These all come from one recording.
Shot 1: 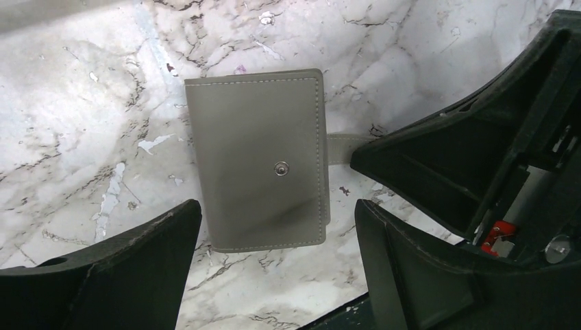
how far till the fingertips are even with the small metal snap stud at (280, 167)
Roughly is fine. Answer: 3 cm
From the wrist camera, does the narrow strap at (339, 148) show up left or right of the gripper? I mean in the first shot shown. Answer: Right
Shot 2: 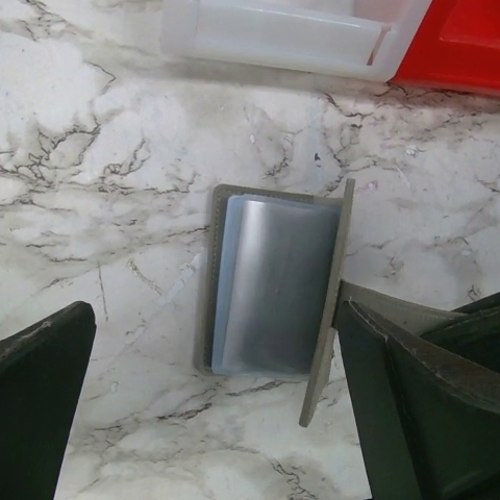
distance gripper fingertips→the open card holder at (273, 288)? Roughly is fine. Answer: 8 cm
